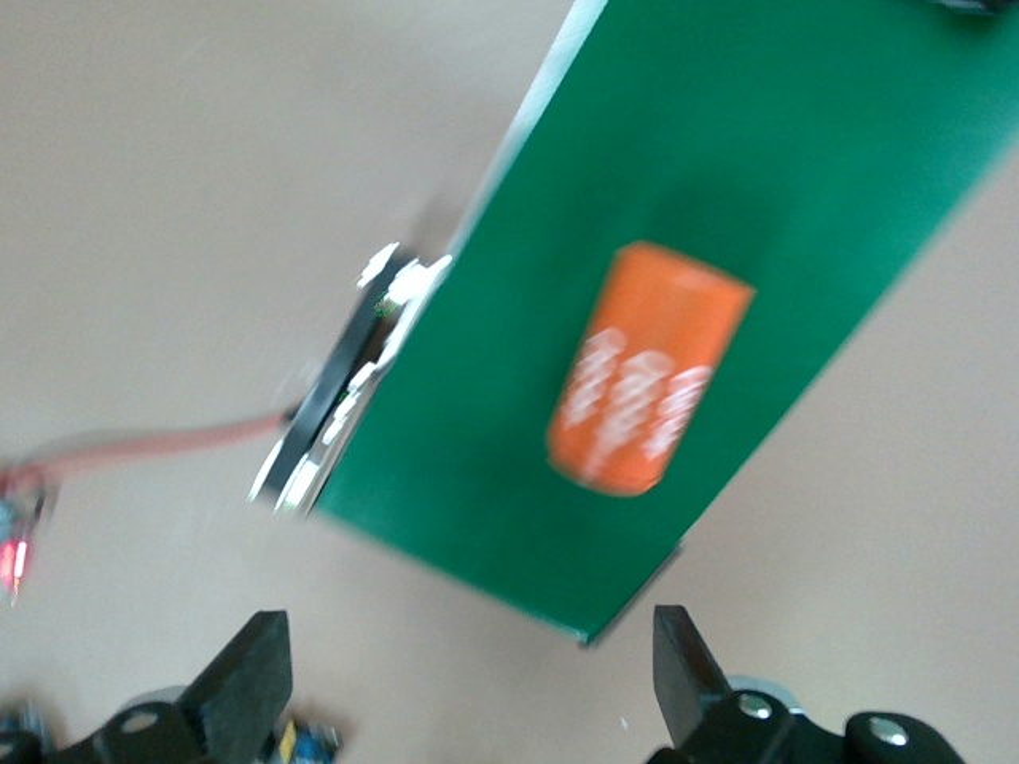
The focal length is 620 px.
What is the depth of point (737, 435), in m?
0.25
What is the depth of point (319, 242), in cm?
29.9
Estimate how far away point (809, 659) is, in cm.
38.9
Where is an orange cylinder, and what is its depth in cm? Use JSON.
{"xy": [671, 311], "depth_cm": 19.2}
